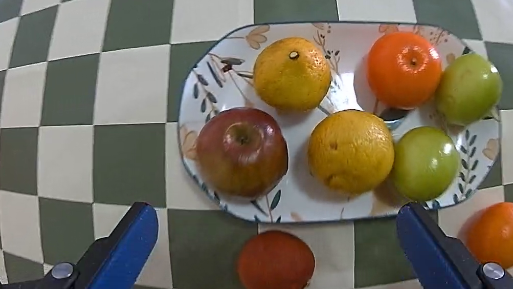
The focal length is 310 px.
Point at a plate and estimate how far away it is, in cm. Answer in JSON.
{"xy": [220, 80], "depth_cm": 25.8}
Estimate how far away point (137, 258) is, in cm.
9.4
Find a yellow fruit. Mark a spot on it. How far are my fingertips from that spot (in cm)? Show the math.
Where the fingertips would meet: pixel (275, 197), depth ≈ 13.1 cm
Yellow fruit: pixel (351, 155), depth ≈ 19.4 cm
Ahead = object depth − fingertip depth = 19.4 − 13.1 = 6.3 cm
Right of the fingertips ≈ 4.8 cm
Down from the fingertips ≈ -1.0 cm
Straight-line distance = √(ahead² + right² + down²) = √(6.3² + 4.8² + (-1.0)²) = 8.0 cm
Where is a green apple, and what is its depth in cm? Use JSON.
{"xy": [425, 168], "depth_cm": 19.9}
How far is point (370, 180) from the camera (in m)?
0.20
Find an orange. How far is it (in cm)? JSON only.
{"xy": [402, 62], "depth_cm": 21.6}
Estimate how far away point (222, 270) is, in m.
0.24
